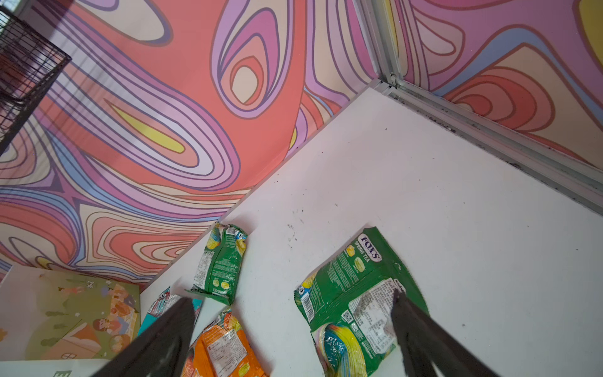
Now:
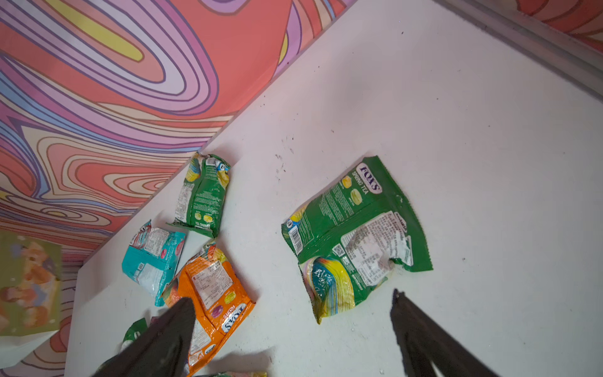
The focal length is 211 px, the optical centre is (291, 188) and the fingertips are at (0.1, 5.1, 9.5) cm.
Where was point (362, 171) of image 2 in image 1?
[363, 241]
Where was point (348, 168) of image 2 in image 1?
[351, 238]
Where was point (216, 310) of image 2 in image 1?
out of view
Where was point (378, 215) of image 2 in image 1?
[380, 282]
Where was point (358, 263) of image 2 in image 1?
[366, 330]
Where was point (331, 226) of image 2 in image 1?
[339, 293]
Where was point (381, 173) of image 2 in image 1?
[380, 243]
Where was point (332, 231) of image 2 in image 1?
[340, 298]
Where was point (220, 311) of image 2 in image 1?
out of view
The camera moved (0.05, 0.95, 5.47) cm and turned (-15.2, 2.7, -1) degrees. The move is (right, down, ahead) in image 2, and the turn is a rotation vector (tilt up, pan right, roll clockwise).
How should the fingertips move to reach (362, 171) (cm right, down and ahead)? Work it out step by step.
In image 1: (363, 241)
Lens distortion: small, but non-square pixels can throw off triangulation
Estimated depth: about 26.2 cm
Right of the camera: about 8.9 cm
Down from the camera: about -1.9 cm
From the fingertips = (right, down, depth) - fingertips = (8.9, -1.9, 26.2) - (0.1, 5.1, 9.5) = (8.8, -7.0, 16.7) cm
Between the fingers? no
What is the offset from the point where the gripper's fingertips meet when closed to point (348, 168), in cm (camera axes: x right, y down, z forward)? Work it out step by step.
In image 1: (351, 238)
Lens distortion: small, but non-square pixels can throw off triangulation
Estimated depth: about 30.0 cm
Right of the camera: about 8.1 cm
Down from the camera: about -2.6 cm
From the fingertips = (right, down, depth) - fingertips = (8.1, -2.6, 30.0) - (0.1, 5.1, 9.5) = (8.0, -7.7, 20.5) cm
Between the fingers? no
